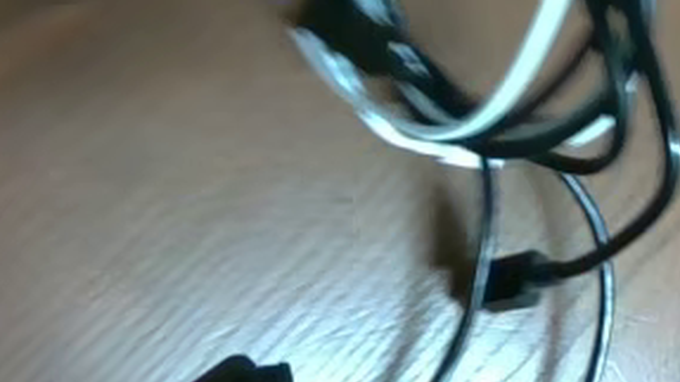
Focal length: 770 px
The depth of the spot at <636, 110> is 9.5 inches.
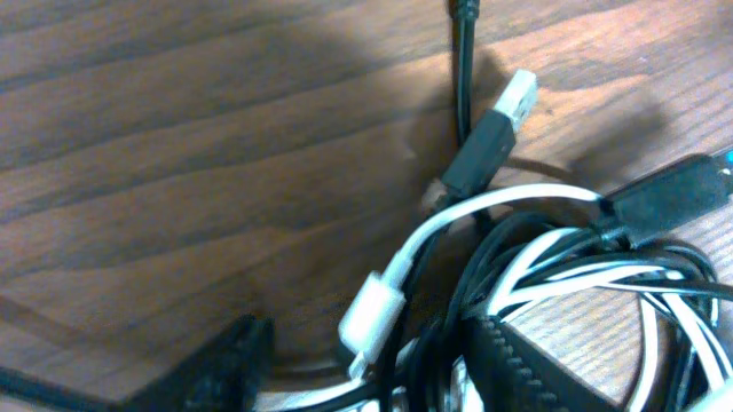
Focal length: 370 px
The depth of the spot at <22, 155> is 3.3 inches.
